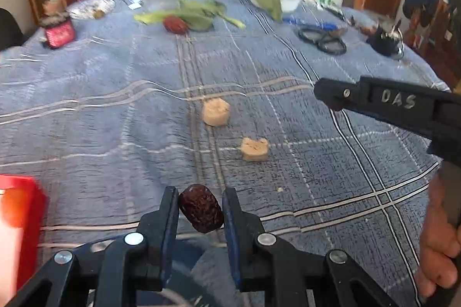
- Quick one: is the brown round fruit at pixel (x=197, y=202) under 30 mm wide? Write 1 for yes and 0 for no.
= 1
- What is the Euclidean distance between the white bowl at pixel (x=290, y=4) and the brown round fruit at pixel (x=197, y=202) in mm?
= 481
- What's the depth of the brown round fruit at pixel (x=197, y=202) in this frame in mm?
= 112
